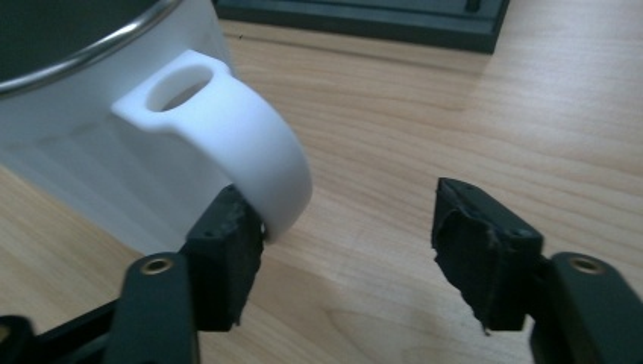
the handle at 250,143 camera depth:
8.7 cm
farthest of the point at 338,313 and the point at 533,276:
the point at 338,313
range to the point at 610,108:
16.7 cm
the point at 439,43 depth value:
21.6 cm
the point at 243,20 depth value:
28.4 cm
